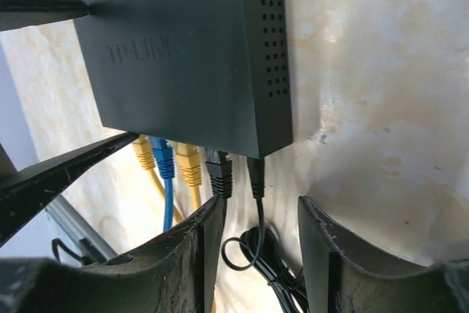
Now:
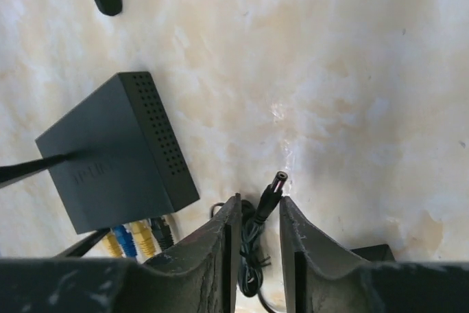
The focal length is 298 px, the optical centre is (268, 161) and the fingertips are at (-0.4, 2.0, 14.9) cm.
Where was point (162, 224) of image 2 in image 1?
[223, 158]
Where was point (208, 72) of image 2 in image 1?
out of view
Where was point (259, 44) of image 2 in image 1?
out of view
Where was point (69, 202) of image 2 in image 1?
[96, 80]
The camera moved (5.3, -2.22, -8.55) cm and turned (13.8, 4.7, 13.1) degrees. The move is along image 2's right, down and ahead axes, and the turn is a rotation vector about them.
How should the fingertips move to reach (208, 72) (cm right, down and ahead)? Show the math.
Same point in image 1: out of view, so can't triangulate
Depth by eye ≈ 18.5 cm
Right of the camera = (x − centre x) × depth ÷ focal length = (208 − 268) × 18.5 ÷ 298 = -3.7 cm
Down from the camera = (y − centre y) × depth ÷ focal length = (72 − 161) × 18.5 ÷ 298 = -5.5 cm
Offset = (right, down, depth) − fingertips = (-3.7, -5.5, 18.5) − (-0.4, 2.0, 14.9) = (-3.3, -7.5, 3.6) cm
Would the fingertips close on that exact spot? no
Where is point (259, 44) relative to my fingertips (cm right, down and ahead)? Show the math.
Same point in image 1: out of view, so can't triangulate
Depth by eye ≈ 16.3 cm
Right of the camera = (x − centre x) × depth ÷ focal length = (259 − 268) × 16.3 ÷ 298 = -0.5 cm
Down from the camera = (y − centre y) × depth ÷ focal length = (44 − 161) × 16.3 ÷ 298 = -6.4 cm
Offset = (right, down, depth) − fingertips = (-0.5, -6.4, 16.3) − (-0.4, 2.0, 14.9) = (-0.1, -8.4, 1.4) cm
Would the fingertips close on that exact spot? no
